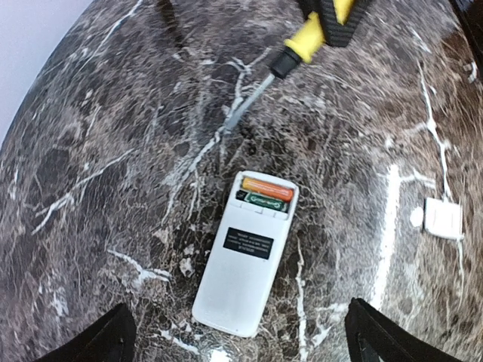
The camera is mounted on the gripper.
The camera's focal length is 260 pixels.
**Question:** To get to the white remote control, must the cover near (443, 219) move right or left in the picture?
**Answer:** left

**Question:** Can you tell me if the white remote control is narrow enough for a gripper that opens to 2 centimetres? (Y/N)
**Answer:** N

